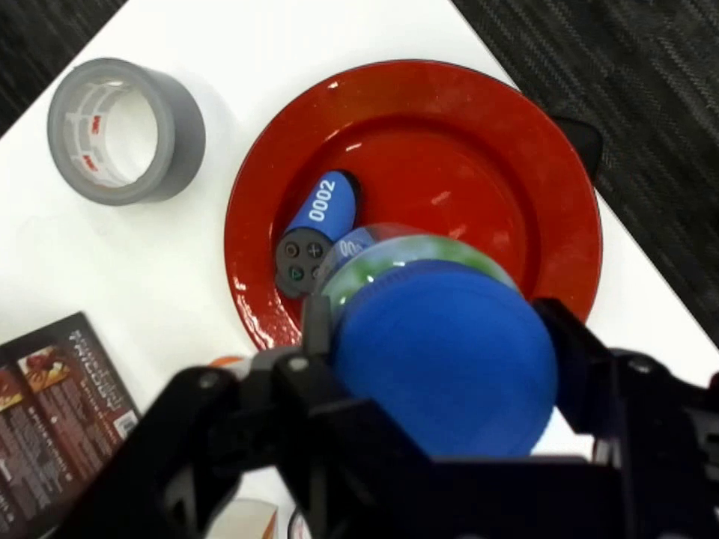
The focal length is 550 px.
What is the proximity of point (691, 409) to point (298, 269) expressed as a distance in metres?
0.281

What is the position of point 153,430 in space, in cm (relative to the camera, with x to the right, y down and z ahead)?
(-3.7, 2.9, 9.6)

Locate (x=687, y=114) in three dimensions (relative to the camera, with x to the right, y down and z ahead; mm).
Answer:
(607, -288, 1047)

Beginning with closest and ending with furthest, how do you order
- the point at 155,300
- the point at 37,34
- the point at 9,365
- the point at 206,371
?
the point at 206,371
the point at 9,365
the point at 155,300
the point at 37,34

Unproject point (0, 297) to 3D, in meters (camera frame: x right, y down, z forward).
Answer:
(-0.318, 0.025, 0.473)

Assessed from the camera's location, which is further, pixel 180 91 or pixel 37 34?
pixel 37 34

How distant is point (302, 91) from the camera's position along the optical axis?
396mm

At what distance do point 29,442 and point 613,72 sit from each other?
1099 millimetres

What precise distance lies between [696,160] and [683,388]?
1.110 metres

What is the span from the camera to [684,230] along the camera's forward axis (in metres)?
1.081

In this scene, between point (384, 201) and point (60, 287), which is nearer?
point (384, 201)

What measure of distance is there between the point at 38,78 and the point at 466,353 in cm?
147.6

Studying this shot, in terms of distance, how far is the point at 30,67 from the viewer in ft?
4.221

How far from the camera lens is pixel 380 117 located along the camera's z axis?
0.376m

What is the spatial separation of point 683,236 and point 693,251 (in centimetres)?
3.4

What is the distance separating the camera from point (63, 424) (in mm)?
405

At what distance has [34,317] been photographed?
0.471 m

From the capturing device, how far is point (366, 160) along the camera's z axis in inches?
15.44

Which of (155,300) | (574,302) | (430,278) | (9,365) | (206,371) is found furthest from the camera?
(155,300)

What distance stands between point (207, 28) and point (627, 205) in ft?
3.072

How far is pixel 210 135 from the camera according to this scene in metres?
0.413

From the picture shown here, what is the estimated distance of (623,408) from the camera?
0.335ft

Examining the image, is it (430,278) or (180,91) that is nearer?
(430,278)
